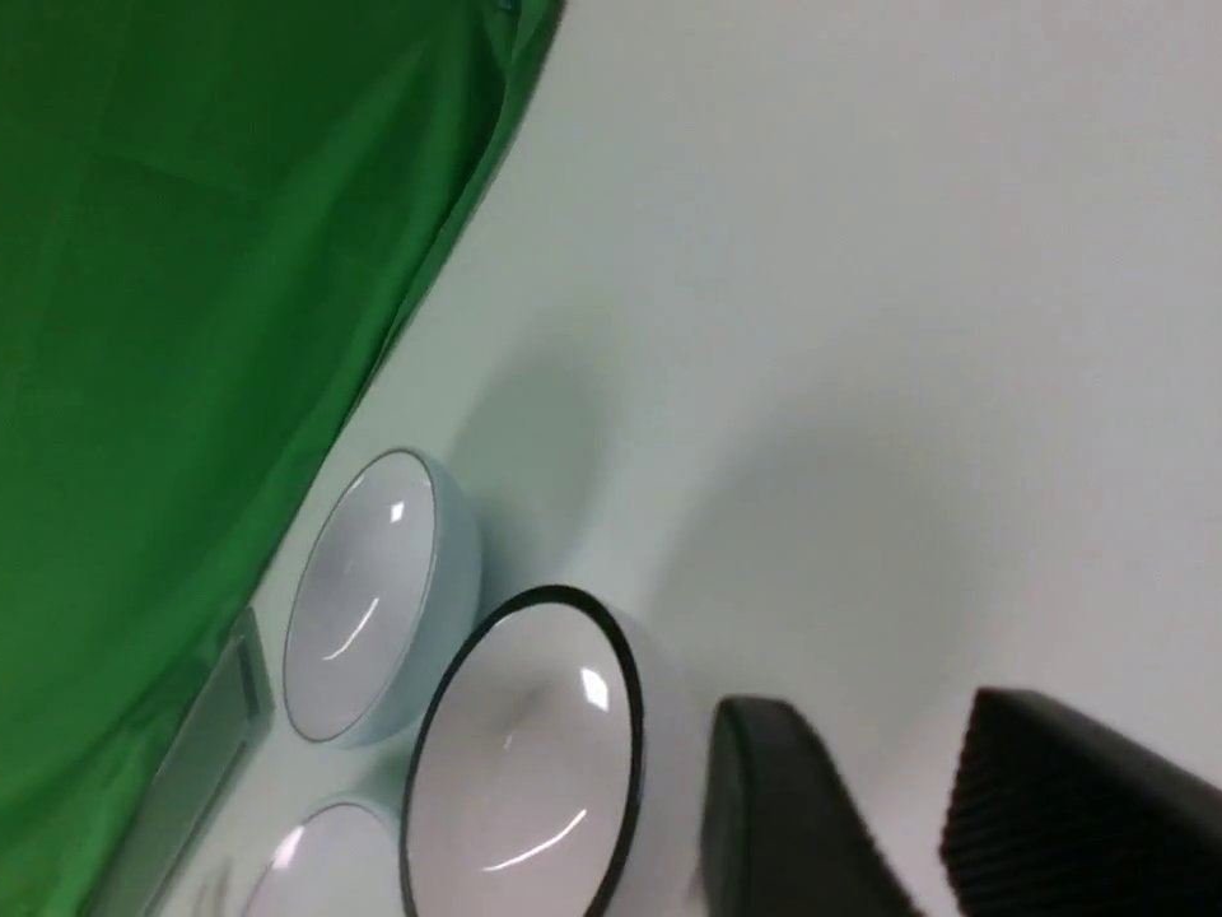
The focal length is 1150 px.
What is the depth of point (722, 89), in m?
0.450
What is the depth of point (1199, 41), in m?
0.272
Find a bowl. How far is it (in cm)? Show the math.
Position in the image: (387, 594)
Edges: (325, 742), (442, 468)
Size in pixels = √((442 - 325)² + (742 - 468)²) = 298 px
True size ≈ 12.5 cm
Depth = focal length × true size / size in pixels = 1150 × 12.5 / 298 = 48.2 cm
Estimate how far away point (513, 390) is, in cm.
51.6
